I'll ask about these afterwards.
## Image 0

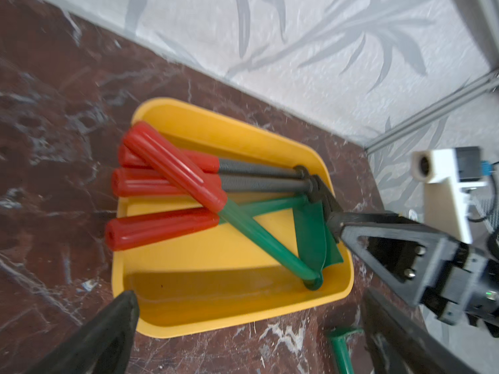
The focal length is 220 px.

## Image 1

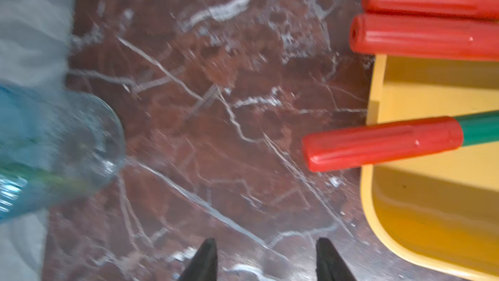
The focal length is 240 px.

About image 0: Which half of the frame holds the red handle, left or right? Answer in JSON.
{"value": "left"}

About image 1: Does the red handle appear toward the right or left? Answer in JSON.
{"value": "right"}

